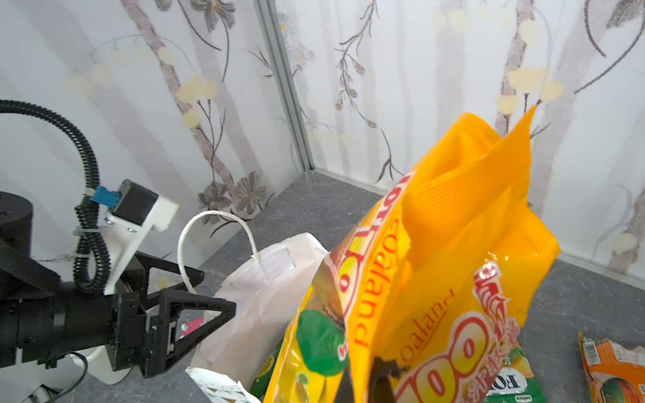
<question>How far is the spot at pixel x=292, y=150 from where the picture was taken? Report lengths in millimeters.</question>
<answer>972 mm</answer>
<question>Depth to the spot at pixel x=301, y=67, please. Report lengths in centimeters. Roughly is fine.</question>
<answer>81 cm</answer>
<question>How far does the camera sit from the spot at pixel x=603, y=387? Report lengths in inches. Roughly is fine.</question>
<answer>16 in</answer>
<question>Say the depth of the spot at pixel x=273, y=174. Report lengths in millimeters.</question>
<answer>945 mm</answer>
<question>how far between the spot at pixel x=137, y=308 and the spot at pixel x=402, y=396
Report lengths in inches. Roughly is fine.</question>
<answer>11 in</answer>
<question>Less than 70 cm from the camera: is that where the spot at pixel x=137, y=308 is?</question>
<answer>yes</answer>
